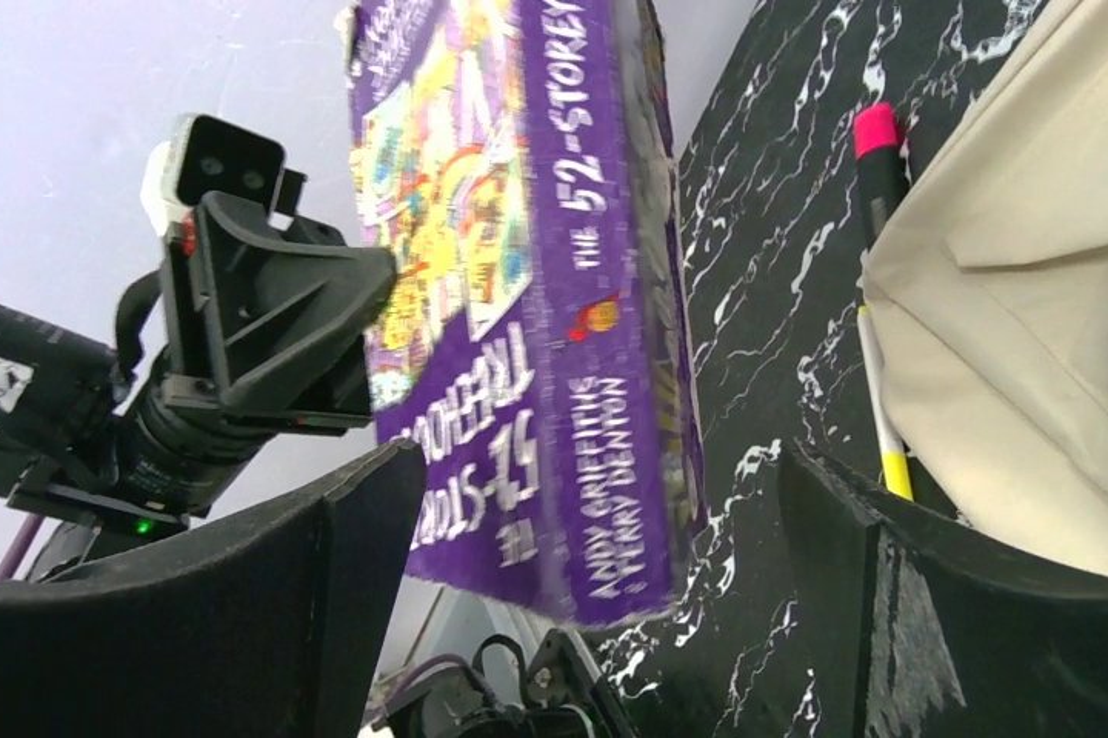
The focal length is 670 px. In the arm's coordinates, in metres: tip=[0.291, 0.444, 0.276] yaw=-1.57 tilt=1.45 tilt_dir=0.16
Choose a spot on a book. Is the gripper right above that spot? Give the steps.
Book: pixel (517, 309)
Where the gripper would land: (597, 454)
Gap right in the image ≈ 0.013 m (measured parallel to the ground, though from here the point appears left of the landing spot)
Gap up in the image ≈ 0.020 m
Image right, in the arm's axes = (cos(yaw), sin(yaw)) = (cos(-1.57), sin(-1.57)) = (0.001, -1.000)
Image up, in the arm's axes = (-sin(yaw), cos(yaw)) = (1.000, 0.001)
Move = gap right × image right + gap up × image up = 0.013 × (0.001, -1.000) + 0.020 × (1.000, 0.001) = (0.020, -0.013) m
New position = tip + move = (0.291, 0.444) + (0.020, -0.013) = (0.311, 0.431) m
Distance to move = √(0.020² + (-0.013)²) = 0.024 m
Lined up (within 0.02 m)? 0.024 ≥ 0.02, so no
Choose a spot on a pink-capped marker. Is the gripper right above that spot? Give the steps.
Pink-capped marker: pixel (876, 146)
Where the gripper would land: (597, 454)
Gap right in the image ≈ -0.019 m (measured parallel to the ground, though from here the point appears right of the landing spot)
Gap up in the image ≈ 0.265 m
Image right, in the arm's axes = (cos(yaw), sin(yaw)) = (cos(-1.57), sin(-1.57)) = (0.001, -1.000)
Image up, in the arm's axes = (-sin(yaw), cos(yaw)) = (1.000, 0.001)
Move = gap right × image right + gap up × image up = -0.019 × (0.001, -1.000) + 0.265 × (1.000, 0.001) = (0.265, 0.019) m
New position = tip + move = (0.291, 0.444) + (0.265, 0.019) = (0.556, 0.463) m
Distance to move = √(0.265² + 0.019²) = 0.266 m
Lined up (within 0.02 m)? 0.266 ≥ 0.02, so no
